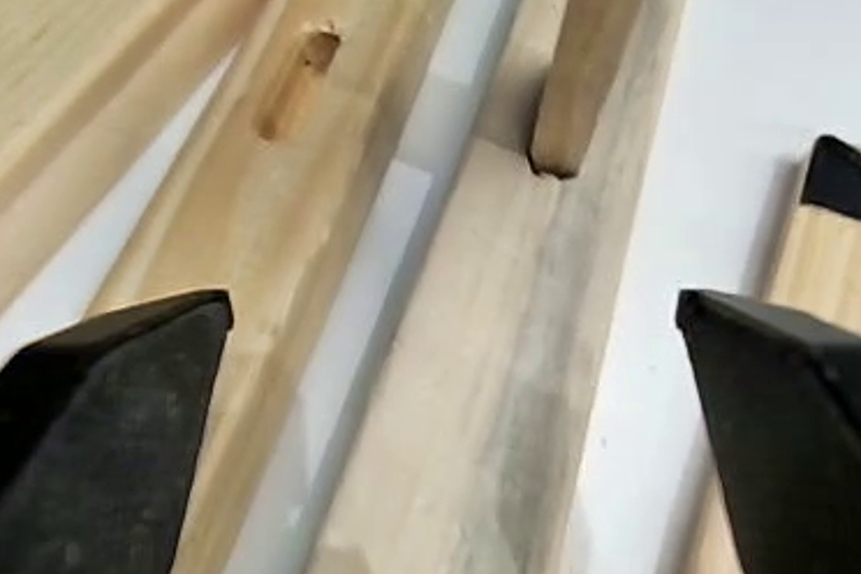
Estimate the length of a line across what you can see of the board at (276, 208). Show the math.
True span ≈ 3.6 cm
Endpoints: (175, 168), (355, 240)
Span in the image = √((355 - 175)² + (240 - 168)²) = 194 px
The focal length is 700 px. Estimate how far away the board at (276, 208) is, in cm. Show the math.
Depth = focal length × true span / span in the image = 700 × 3.6 / 194 = 13.0 cm
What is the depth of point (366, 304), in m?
0.143
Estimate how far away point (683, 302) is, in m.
0.097
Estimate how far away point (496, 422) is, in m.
0.116
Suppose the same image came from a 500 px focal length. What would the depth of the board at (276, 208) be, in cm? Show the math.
Depth = focal length × true span / span in the image = 500 × 3.6 / 194 = 9.3 cm
